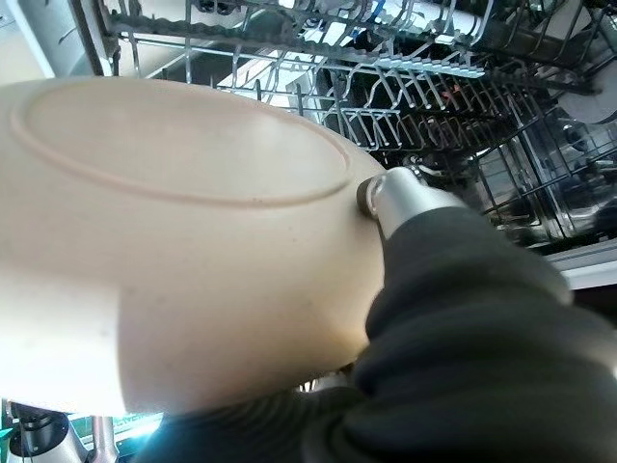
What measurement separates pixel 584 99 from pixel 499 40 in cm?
13.5

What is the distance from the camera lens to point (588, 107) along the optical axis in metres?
0.311

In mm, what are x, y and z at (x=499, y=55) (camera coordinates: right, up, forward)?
(180, 164, 269)

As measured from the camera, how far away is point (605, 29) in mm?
289

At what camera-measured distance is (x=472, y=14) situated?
24.7cm

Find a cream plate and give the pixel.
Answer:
[174, 241]

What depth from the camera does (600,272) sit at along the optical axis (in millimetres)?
194

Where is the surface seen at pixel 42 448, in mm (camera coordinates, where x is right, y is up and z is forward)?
(-1114, -913, 1239)

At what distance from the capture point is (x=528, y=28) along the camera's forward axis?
0.277 meters

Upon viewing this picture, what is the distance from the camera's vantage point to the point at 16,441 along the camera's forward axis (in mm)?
1214

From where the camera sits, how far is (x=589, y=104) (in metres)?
0.310

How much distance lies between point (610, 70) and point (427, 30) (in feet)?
0.718

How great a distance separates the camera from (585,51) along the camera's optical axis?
0.299 meters
